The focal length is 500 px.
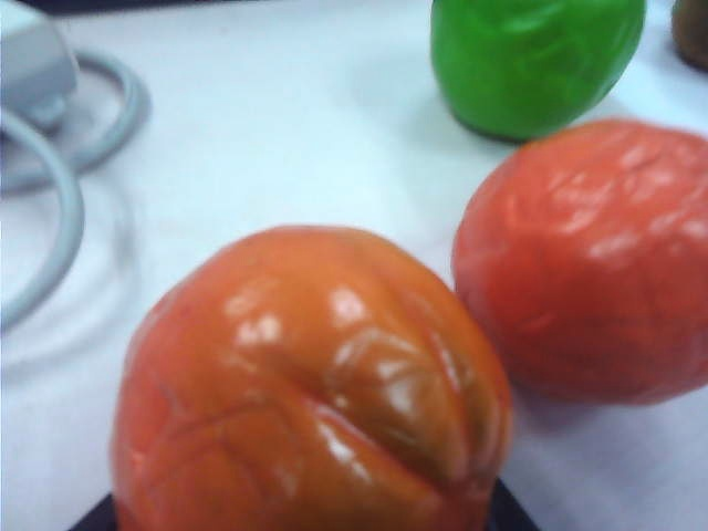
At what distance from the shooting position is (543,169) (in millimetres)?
117

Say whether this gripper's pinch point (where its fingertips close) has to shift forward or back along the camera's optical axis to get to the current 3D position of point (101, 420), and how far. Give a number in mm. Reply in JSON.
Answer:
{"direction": "forward", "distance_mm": 45}

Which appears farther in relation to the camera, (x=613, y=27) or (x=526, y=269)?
(x=613, y=27)

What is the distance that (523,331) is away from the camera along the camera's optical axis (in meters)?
0.115

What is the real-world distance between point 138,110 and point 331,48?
101 mm

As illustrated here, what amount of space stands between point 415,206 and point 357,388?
0.135 meters

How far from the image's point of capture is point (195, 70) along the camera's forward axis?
240 mm

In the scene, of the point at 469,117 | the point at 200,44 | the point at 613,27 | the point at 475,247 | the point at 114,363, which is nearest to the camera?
the point at 475,247

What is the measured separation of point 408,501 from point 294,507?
15mm

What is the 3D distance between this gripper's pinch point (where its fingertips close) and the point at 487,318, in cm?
5.4

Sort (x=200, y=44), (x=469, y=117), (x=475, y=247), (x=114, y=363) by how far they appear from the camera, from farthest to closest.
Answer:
(x=200, y=44), (x=469, y=117), (x=114, y=363), (x=475, y=247)

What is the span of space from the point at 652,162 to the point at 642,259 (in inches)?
0.96

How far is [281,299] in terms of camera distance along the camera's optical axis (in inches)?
2.96

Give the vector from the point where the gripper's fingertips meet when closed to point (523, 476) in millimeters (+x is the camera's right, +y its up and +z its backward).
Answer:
(53, -20, -44)

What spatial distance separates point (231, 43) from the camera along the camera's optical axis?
10.05 inches

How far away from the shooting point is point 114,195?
190mm

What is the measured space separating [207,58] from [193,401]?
0.220 m

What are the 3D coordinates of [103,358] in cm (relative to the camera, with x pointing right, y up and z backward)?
(-7.7, -2.7, -15.0)

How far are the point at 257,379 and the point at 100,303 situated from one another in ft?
0.379

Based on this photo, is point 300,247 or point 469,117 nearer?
point 300,247

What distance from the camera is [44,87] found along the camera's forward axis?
19.1 cm

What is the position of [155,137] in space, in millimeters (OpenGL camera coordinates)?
(-87, 54, -210)

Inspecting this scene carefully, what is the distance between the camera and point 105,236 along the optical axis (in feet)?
0.583

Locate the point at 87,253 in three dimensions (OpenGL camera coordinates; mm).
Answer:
(-94, 4, -172)

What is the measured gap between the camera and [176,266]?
172 millimetres

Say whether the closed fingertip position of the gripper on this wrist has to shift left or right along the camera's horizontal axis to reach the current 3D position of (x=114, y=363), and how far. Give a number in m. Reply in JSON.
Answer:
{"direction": "left", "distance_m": 0.065}
